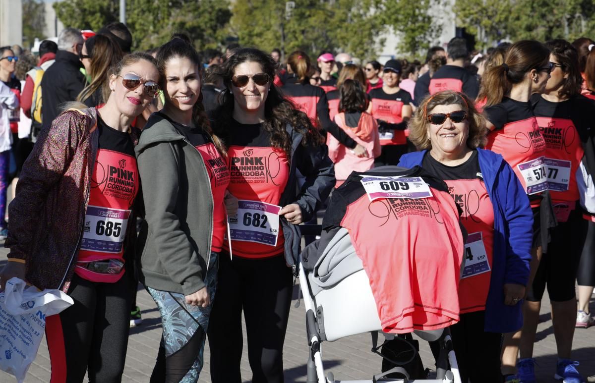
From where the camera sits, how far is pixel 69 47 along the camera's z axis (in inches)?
280

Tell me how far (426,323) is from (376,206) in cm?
56

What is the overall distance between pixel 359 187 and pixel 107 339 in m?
1.41

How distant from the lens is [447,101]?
13.6ft

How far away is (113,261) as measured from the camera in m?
3.61

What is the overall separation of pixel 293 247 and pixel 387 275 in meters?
0.96

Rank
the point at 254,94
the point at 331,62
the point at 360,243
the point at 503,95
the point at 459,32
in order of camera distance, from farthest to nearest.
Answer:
the point at 459,32 > the point at 331,62 > the point at 503,95 > the point at 254,94 > the point at 360,243

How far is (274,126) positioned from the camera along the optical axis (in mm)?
4211

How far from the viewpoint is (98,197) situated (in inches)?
140

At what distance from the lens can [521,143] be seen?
502cm

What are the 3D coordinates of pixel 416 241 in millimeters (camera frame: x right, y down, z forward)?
(514, 215, 3234)

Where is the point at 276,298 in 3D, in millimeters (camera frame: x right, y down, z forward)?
(-113, 586, 4086)

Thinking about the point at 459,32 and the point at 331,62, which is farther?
the point at 459,32

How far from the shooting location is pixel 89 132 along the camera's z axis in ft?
11.6

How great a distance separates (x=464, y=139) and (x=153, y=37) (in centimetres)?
3708

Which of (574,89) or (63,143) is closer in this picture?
(63,143)

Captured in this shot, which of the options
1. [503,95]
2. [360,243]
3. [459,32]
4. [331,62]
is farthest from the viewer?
[459,32]

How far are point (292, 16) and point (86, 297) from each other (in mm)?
44898

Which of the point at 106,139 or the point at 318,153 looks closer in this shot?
the point at 106,139

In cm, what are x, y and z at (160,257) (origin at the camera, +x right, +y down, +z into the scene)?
(-64, 31, 350)

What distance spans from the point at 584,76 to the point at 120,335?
5.16 meters

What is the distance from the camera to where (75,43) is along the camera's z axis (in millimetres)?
7148

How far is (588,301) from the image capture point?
693 centimetres
